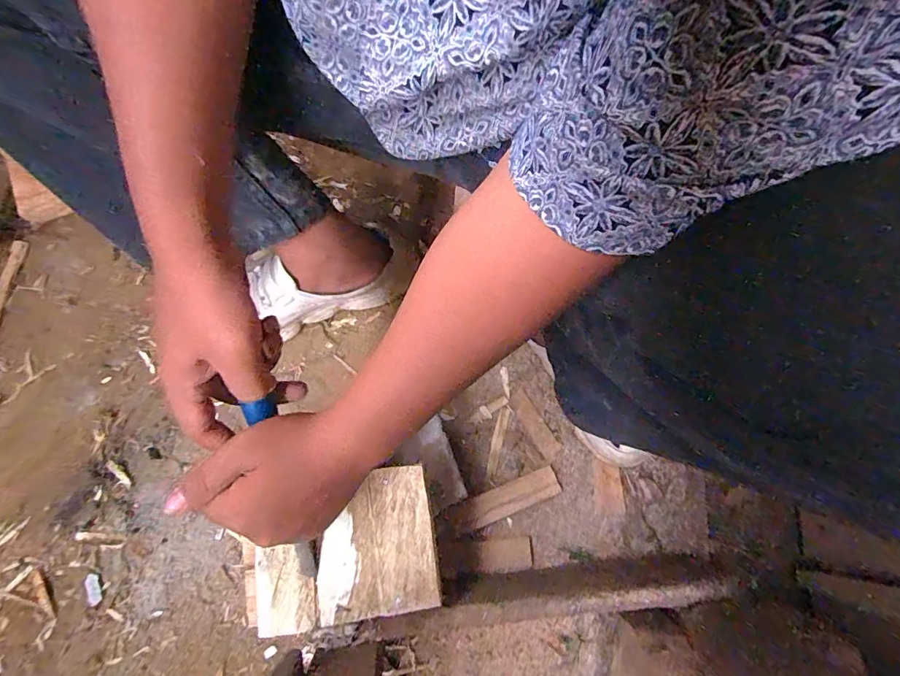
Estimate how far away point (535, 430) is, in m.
0.565
